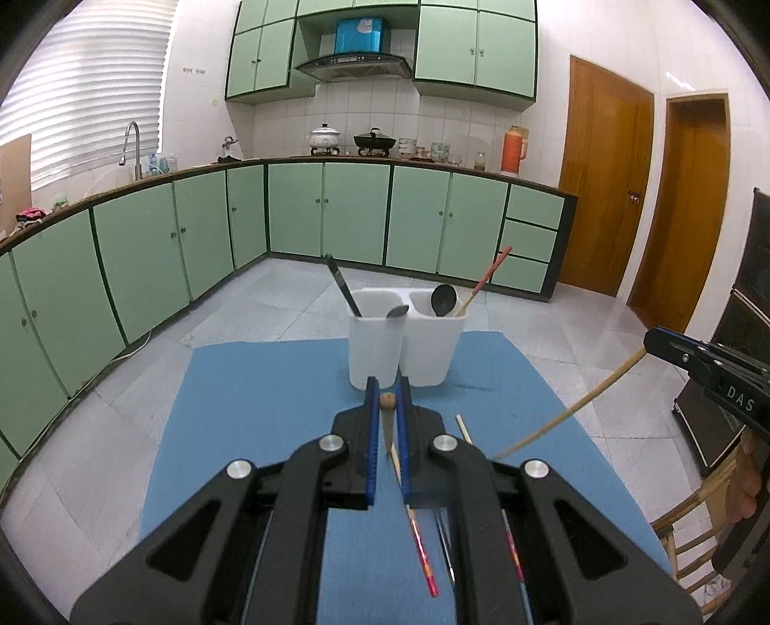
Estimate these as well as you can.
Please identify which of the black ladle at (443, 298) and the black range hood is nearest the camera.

The black ladle

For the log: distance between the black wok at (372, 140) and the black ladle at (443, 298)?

72.2 inches

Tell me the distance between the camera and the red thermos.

59.0 inches

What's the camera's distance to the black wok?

70.5 inches

